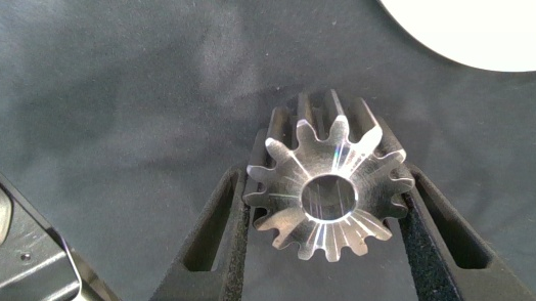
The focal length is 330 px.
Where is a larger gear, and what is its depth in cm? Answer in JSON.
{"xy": [333, 183], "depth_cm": 10.4}
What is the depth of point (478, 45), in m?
0.119
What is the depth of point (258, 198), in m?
0.100
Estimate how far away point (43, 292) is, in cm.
28.0
